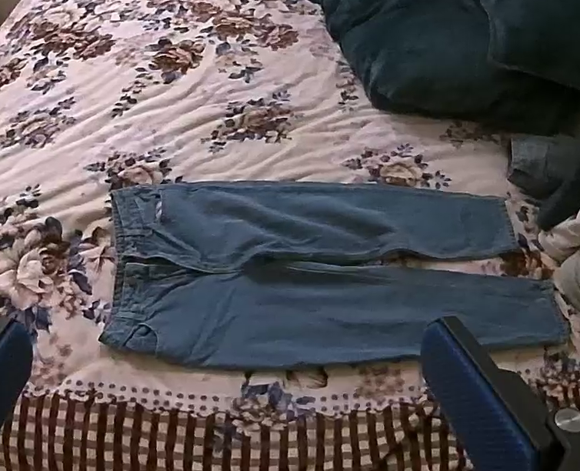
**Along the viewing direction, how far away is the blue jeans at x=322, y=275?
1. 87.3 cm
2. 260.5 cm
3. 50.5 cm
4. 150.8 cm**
1

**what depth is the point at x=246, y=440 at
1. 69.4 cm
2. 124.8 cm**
1

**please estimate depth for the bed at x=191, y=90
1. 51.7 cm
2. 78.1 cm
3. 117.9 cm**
3

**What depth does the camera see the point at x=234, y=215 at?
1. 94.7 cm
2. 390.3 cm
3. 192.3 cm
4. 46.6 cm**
1

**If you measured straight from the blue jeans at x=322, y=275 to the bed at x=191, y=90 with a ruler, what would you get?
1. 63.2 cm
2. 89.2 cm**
1

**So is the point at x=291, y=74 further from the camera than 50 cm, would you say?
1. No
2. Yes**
2

